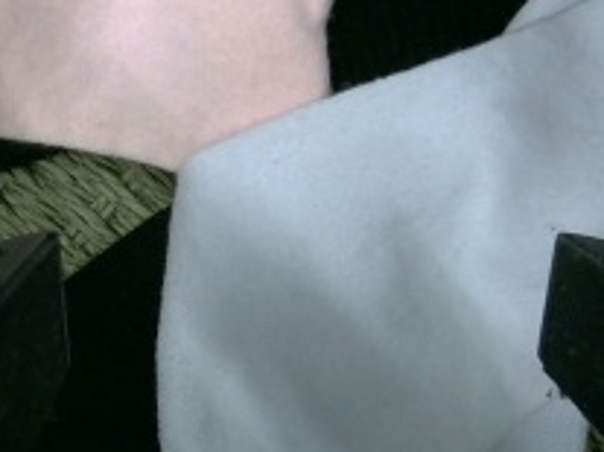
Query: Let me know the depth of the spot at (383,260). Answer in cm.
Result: It's 13.0 centimeters away.
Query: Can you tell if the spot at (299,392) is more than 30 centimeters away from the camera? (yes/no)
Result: no
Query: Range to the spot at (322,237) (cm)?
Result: 12.9 centimeters, roughly.
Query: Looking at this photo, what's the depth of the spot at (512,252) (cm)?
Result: I'd say 13.5 centimeters.
